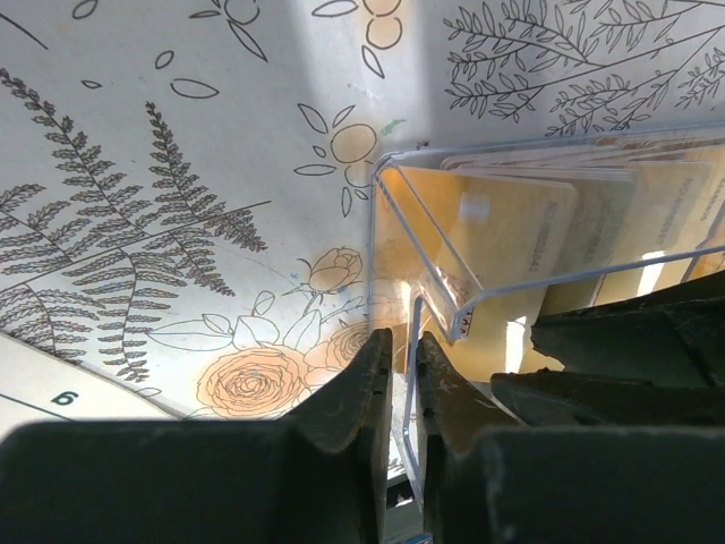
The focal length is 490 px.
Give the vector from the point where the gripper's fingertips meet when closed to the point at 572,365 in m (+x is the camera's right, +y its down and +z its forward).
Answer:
(0.059, 0.011, 0.010)

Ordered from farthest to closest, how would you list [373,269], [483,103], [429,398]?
[373,269] > [483,103] > [429,398]

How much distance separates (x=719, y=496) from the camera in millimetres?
28

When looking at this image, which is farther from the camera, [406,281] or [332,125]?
[406,281]

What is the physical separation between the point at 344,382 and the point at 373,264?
0.069 m

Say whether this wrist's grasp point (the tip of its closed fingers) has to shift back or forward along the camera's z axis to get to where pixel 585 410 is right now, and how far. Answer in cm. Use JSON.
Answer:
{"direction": "back", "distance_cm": 3.5}

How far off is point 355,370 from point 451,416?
3.1cm

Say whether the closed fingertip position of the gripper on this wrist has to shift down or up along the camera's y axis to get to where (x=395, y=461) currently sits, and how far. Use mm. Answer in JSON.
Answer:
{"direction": "down", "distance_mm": 79}

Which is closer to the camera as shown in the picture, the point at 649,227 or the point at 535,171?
the point at 535,171

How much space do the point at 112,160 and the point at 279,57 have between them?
0.046 meters

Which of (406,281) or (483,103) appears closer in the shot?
(483,103)

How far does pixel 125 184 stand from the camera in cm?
12.5

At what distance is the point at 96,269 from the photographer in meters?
0.137

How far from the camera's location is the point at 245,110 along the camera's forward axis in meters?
0.121

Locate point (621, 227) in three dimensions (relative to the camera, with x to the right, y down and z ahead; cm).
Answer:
(9.2, -1.6, 16.5)

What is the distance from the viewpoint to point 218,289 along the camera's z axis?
15.3 centimetres

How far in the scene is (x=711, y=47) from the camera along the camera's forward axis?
14.4cm

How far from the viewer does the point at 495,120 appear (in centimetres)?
14.1

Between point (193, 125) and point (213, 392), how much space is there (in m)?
0.100

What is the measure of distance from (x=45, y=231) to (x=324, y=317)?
83 millimetres

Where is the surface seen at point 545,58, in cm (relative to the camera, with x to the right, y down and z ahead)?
(5.2, -6.0, 13.2)

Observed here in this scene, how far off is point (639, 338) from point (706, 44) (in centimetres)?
9.7

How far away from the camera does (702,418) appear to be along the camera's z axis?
0.084 meters

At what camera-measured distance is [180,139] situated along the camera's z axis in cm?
12.2

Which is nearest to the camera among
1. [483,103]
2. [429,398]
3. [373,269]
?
[429,398]

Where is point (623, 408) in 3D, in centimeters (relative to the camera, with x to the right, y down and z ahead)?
(5.9, 3.1, 10.3)

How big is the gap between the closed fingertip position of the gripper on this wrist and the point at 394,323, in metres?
0.036
